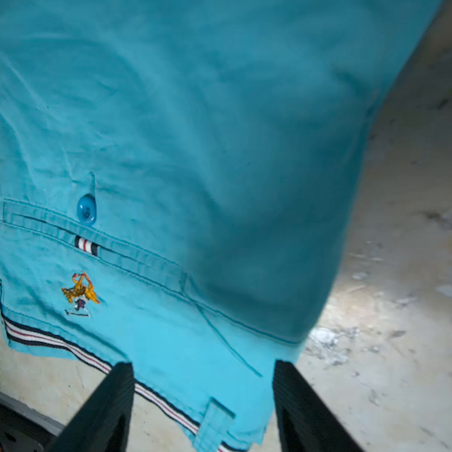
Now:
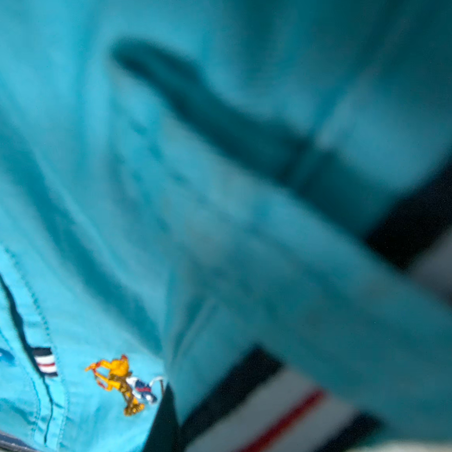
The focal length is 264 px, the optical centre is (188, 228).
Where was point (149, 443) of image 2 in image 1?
moved
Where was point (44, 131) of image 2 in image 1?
out of view
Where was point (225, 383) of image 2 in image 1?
moved
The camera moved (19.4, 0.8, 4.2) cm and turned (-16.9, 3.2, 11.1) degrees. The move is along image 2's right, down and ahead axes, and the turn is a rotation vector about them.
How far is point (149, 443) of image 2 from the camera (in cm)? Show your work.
Match in image 1: it moved, so can't triangulate
Estimated depth ≈ 6.2 cm
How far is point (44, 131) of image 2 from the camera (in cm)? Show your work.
Match in image 1: out of view, so can't triangulate
Estimated depth ≈ 6.4 cm
